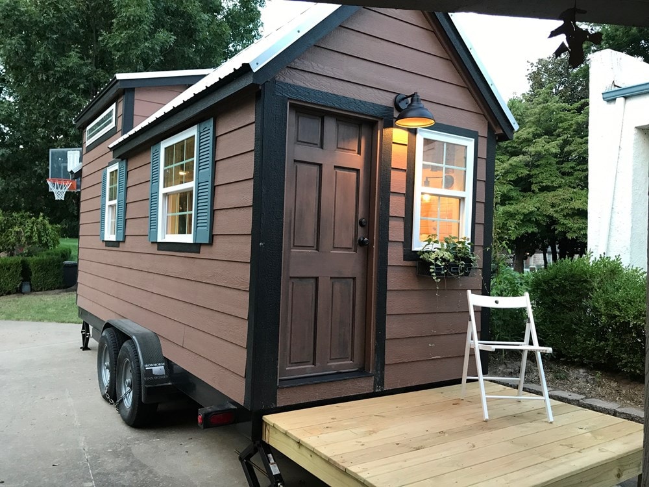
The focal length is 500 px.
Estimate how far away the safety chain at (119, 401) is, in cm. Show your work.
Edges: (130, 387), (115, 409)
Physical size ≈ 25.6 cm
Size in the image = √((130 - 115)² + (409 - 387)²) = 27 px
Distance = focal length × physical size / size in the image = 500 × 25.6 / 27 = 474.1 cm
